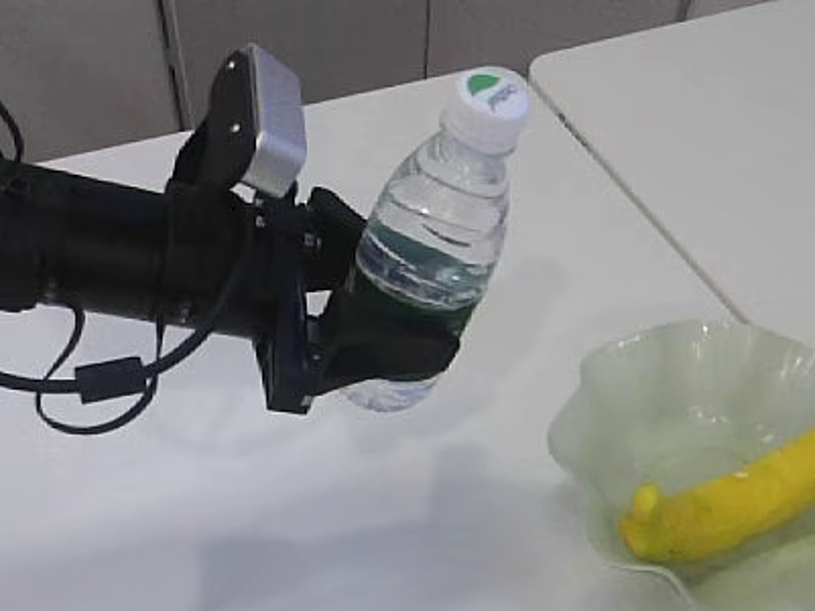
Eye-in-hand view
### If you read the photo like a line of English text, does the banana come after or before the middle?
after

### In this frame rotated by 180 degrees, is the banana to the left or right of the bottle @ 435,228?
left

